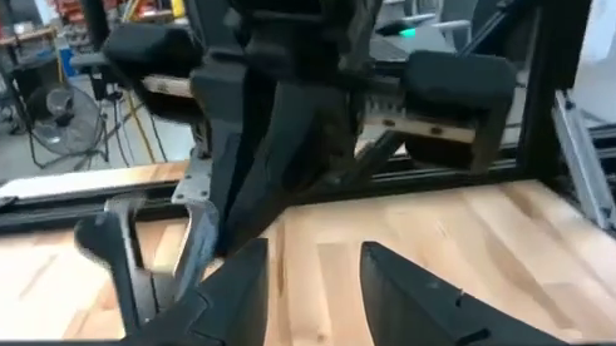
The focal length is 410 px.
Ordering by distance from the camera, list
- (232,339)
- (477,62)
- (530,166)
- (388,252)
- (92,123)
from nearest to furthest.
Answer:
(232,339), (388,252), (477,62), (530,166), (92,123)

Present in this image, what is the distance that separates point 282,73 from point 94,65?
0.760 metres

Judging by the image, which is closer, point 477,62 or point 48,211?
point 477,62

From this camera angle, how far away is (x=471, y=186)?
0.514 metres

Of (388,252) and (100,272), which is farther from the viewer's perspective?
(100,272)

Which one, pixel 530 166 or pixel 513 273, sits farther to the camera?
pixel 530 166

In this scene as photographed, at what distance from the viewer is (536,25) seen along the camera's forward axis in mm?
439

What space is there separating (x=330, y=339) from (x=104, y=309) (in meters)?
0.213

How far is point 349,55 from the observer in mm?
188

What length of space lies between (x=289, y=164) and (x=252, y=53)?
0.183 feet

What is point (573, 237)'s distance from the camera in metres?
0.410

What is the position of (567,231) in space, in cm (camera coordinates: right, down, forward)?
(25.8, 5.9, 42.1)

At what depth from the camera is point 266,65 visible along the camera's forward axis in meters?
0.187

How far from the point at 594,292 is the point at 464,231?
120 mm

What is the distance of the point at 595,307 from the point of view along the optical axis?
0.333 m

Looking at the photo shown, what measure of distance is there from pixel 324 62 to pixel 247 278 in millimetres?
129

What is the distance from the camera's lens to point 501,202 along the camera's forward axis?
478 mm

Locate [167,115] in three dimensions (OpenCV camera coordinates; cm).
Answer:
(-8.0, -3.2, 22.5)

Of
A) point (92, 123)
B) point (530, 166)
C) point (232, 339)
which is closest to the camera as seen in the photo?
point (232, 339)

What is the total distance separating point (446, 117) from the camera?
0.567 feet

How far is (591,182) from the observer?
0.433m

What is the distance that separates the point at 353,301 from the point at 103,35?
702 mm

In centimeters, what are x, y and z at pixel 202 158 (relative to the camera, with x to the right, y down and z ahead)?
(-15.3, -2.1, 57.7)
